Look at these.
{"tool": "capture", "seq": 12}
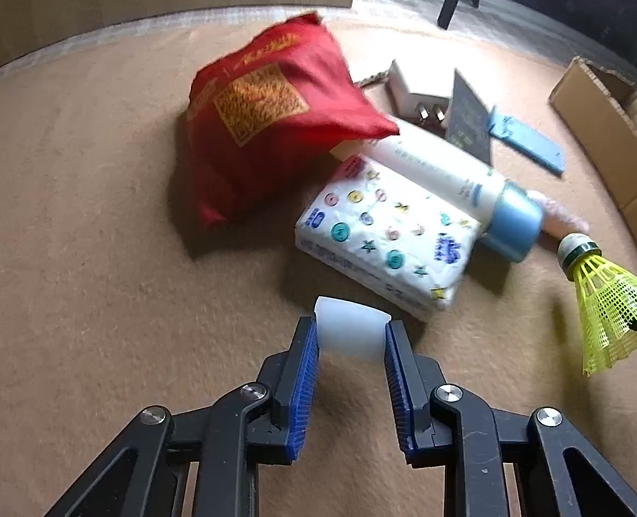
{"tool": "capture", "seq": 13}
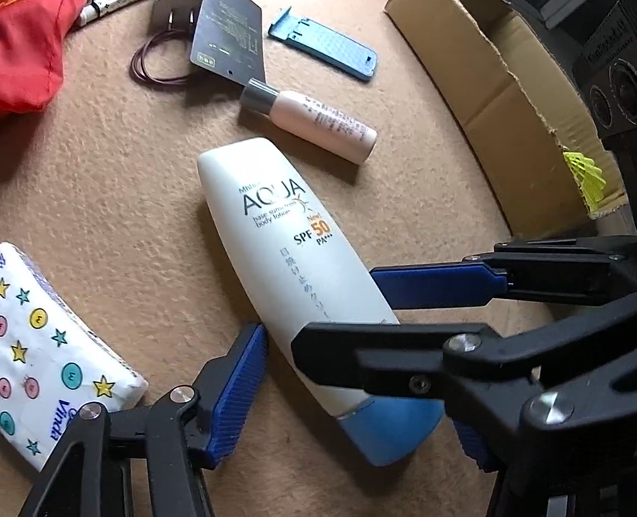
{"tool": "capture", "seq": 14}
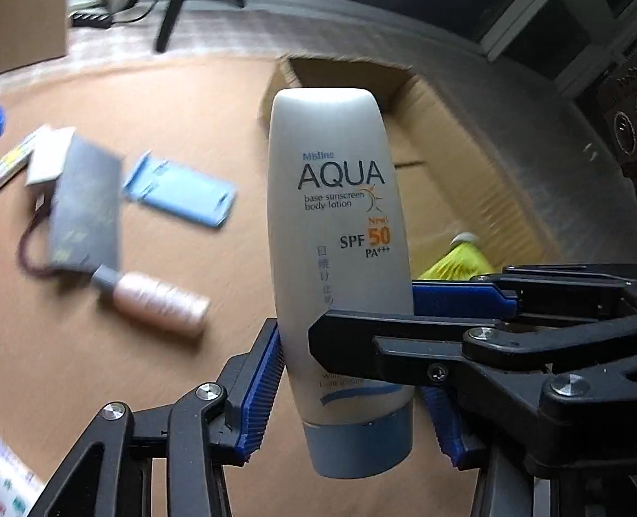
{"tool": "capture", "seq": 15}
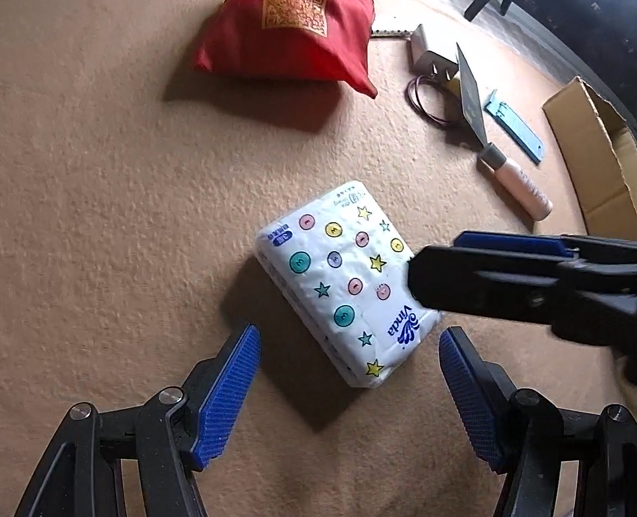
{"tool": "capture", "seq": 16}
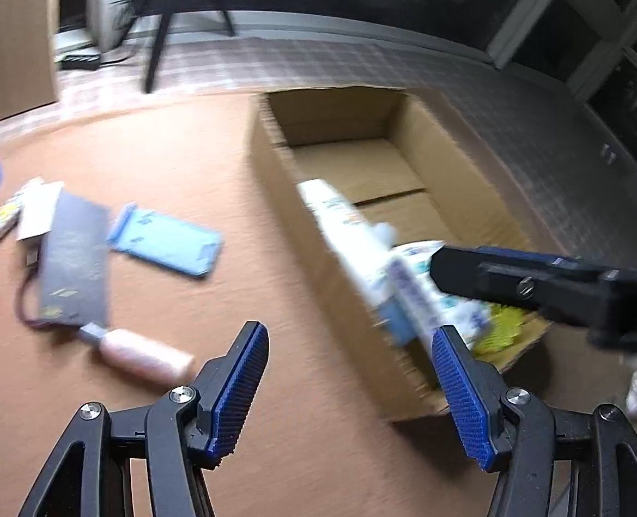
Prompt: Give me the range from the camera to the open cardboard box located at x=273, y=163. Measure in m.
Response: The open cardboard box located at x=273, y=163 has a depth from the camera of 0.226 meters.

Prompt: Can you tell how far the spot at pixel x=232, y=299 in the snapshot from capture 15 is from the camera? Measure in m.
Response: Along the camera's viewing axis, the spot at pixel x=232, y=299 in the snapshot from capture 15 is 0.137 meters out.

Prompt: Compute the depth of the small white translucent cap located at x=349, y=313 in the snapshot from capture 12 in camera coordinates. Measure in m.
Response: Looking through the camera, the small white translucent cap located at x=349, y=313 in the snapshot from capture 12 is about 0.119 meters away.

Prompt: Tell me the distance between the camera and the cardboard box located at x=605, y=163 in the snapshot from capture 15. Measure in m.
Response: From the look of it, the cardboard box located at x=605, y=163 in the snapshot from capture 15 is 0.229 meters from the camera.

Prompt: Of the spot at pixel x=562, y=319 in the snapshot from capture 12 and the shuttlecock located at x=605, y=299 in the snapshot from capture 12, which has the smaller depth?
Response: Of the spot at pixel x=562, y=319 in the snapshot from capture 12 and the shuttlecock located at x=605, y=299 in the snapshot from capture 12, the camera is closer to the shuttlecock located at x=605, y=299 in the snapshot from capture 12.

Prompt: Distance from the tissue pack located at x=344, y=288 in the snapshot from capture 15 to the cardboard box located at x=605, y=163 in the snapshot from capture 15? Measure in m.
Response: The tissue pack located at x=344, y=288 in the snapshot from capture 15 lies at a distance from the cardboard box located at x=605, y=163 in the snapshot from capture 15 of about 0.308 meters.

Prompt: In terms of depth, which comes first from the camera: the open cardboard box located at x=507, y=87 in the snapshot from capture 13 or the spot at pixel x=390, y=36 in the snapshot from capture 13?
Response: Looking at the open cardboard box located at x=507, y=87 in the snapshot from capture 13 and the spot at pixel x=390, y=36 in the snapshot from capture 13, what sits nearer the lens is the open cardboard box located at x=507, y=87 in the snapshot from capture 13.

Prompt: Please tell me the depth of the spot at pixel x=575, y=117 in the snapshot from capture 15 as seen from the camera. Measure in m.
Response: The distance from the camera to the spot at pixel x=575, y=117 in the snapshot from capture 15 is 0.261 meters.

